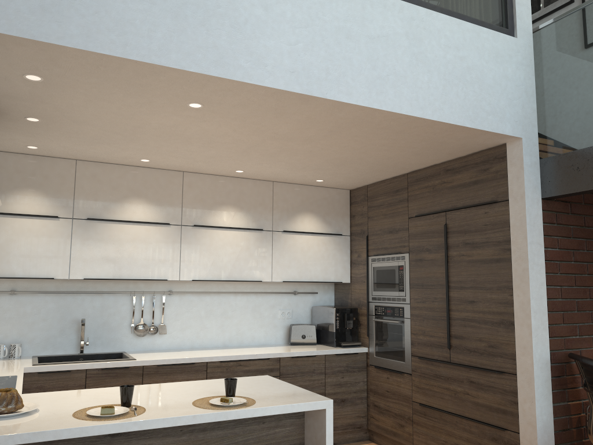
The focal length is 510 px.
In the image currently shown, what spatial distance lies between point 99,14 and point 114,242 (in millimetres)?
2272

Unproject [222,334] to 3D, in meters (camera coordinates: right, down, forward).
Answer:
(-0.69, 1.04, 4.80)

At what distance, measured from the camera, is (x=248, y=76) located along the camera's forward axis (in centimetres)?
253

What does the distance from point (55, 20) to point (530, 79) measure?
9.69 ft

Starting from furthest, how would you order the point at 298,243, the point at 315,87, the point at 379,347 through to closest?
the point at 379,347 → the point at 298,243 → the point at 315,87

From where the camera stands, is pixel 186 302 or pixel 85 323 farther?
pixel 186 302

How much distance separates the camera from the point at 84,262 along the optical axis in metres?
4.03

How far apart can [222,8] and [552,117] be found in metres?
2.31

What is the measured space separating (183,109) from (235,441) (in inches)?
70.7

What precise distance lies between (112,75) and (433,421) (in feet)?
11.0

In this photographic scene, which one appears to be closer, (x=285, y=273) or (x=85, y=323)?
(x=85, y=323)

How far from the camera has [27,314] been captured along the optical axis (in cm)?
409

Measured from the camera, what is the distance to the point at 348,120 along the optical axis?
122 inches

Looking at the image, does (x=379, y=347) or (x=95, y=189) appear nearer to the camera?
(x=95, y=189)

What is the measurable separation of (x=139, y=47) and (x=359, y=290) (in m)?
3.32

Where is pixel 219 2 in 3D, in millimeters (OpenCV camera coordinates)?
(-377, -1075, 2505)

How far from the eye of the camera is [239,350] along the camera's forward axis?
4.50 metres

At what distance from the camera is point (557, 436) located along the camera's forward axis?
128 inches

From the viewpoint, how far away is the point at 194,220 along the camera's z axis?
447 centimetres

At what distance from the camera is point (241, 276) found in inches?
181

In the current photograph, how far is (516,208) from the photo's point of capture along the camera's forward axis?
11.2 ft

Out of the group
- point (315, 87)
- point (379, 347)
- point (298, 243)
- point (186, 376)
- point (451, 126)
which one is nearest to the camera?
point (315, 87)

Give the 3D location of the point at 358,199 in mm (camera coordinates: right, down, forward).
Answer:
(619, -227, 5103)
